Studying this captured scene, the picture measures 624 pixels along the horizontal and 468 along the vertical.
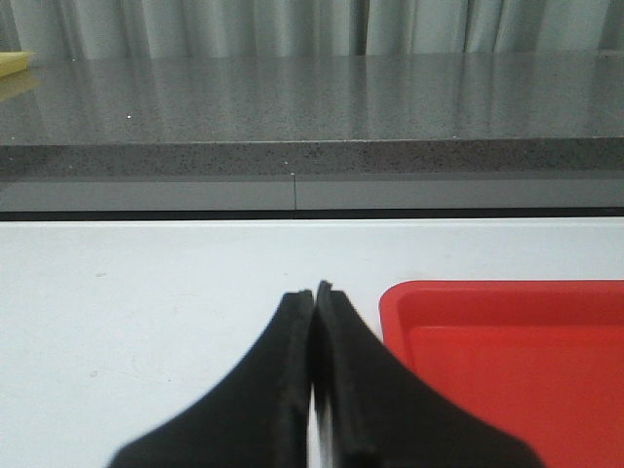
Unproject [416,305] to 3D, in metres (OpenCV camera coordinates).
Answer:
(0.083, 0.074, 0.380)

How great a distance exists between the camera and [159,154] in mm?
537

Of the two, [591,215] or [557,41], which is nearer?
[591,215]

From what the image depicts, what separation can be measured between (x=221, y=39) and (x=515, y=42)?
0.664m

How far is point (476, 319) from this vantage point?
38.2 cm

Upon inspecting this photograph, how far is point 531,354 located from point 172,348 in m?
0.272

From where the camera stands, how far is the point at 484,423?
0.215 feet

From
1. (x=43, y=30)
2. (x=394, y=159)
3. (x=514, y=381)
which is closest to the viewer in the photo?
(x=514, y=381)

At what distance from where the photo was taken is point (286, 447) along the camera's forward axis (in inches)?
2.45

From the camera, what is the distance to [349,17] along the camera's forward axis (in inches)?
42.24

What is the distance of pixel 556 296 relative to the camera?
0.376m

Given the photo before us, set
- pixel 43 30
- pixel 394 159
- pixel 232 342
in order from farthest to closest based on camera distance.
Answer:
1. pixel 43 30
2. pixel 394 159
3. pixel 232 342

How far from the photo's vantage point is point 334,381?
8.2cm

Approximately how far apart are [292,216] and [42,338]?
11.31 inches

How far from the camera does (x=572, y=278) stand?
1.461 feet

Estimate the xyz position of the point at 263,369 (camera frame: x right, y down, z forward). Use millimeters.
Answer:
(-8, 27, 83)

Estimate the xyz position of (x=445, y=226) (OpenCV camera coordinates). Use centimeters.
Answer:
(15.0, 1.6, 54.5)

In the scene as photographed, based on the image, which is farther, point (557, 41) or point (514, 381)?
point (557, 41)

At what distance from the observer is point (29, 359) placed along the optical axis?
369mm

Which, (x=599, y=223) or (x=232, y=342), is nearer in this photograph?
(x=232, y=342)

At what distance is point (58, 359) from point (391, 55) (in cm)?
94.2

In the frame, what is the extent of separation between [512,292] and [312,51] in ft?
2.971

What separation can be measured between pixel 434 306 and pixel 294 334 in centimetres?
30.5
